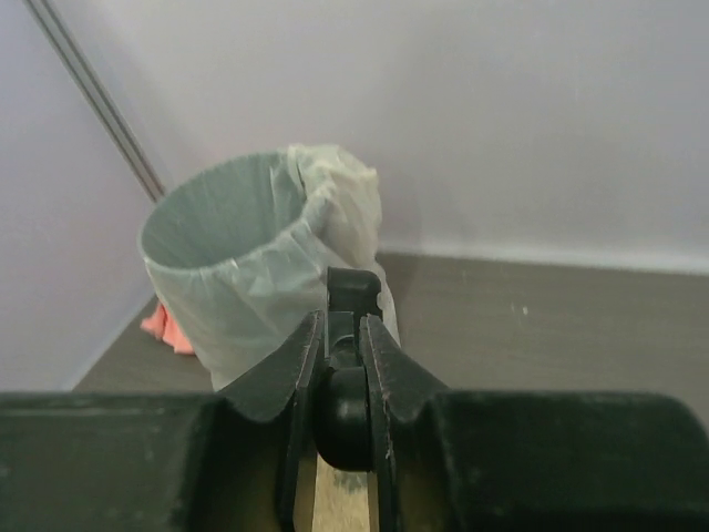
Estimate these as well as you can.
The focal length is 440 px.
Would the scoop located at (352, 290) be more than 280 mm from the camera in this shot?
No.
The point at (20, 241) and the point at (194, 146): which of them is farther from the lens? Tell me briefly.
Looks like the point at (194, 146).
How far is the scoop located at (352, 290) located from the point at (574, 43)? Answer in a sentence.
It's about 487 mm.
